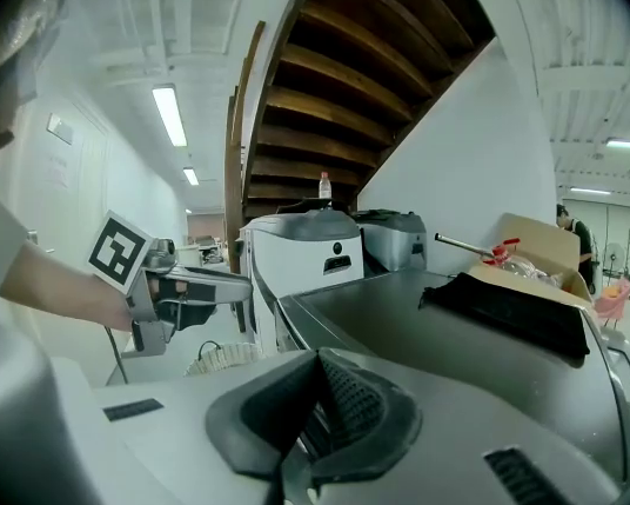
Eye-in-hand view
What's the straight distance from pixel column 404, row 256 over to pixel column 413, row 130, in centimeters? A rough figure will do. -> 112
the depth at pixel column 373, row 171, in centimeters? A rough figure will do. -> 166
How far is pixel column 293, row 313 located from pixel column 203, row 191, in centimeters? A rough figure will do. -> 478
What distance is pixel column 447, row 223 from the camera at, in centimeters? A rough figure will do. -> 118
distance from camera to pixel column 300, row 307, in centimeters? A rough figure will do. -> 35
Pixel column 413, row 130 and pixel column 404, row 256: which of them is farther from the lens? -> pixel column 413, row 130
